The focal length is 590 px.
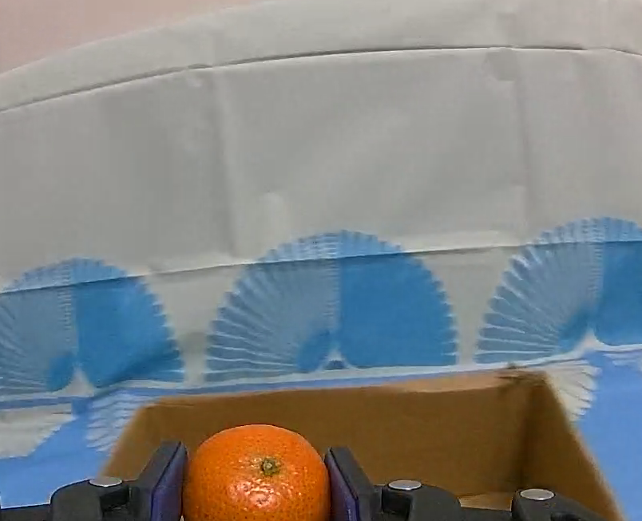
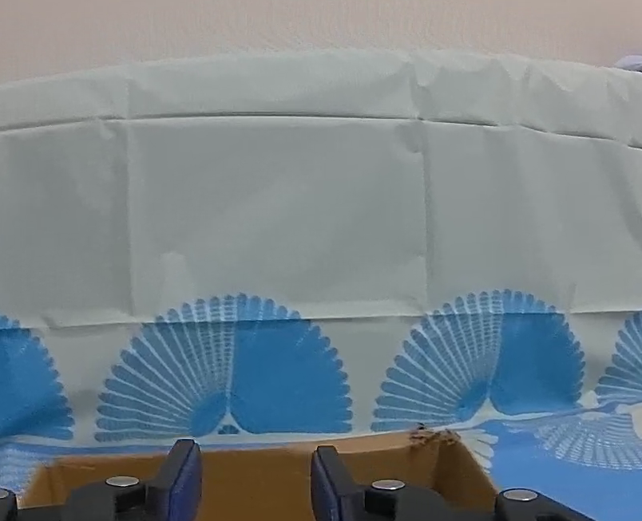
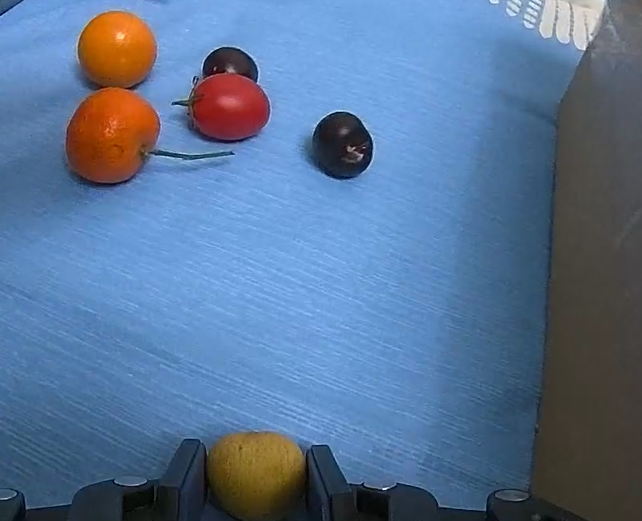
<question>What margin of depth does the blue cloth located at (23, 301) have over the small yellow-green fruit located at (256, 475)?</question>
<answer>Approx. 6.0 cm.</answer>
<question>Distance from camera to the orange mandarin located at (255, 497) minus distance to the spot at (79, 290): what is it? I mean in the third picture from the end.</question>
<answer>Approx. -52.6 cm.</answer>
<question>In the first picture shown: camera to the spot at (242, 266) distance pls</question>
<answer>Approx. 63.4 cm.</answer>
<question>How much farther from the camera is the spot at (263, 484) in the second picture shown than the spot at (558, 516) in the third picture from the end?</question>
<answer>29.9 cm.</answer>
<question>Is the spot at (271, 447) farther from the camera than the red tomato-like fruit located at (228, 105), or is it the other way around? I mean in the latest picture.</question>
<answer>The red tomato-like fruit located at (228, 105).</answer>
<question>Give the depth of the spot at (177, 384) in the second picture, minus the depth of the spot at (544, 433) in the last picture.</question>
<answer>41.9 cm.</answer>
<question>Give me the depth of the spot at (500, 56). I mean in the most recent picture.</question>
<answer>Approx. 35.4 cm.</answer>
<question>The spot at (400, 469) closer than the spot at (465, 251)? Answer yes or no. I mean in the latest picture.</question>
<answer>Yes.</answer>
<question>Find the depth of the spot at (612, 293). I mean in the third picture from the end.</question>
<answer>Approx. 63.0 cm.</answer>
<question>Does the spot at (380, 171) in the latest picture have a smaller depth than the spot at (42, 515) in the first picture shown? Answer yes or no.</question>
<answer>No.</answer>
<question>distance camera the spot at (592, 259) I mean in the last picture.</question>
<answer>Approx. 19.9 cm.</answer>
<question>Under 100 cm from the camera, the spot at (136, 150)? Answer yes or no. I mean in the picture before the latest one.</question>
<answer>Yes.</answer>
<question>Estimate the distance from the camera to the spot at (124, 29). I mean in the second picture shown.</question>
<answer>Approx. 73.5 cm.</answer>
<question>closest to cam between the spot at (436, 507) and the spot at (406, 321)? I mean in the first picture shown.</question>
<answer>The spot at (436, 507).</answer>
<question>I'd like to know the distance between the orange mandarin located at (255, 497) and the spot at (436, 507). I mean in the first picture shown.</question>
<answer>Approx. 4.0 cm.</answer>
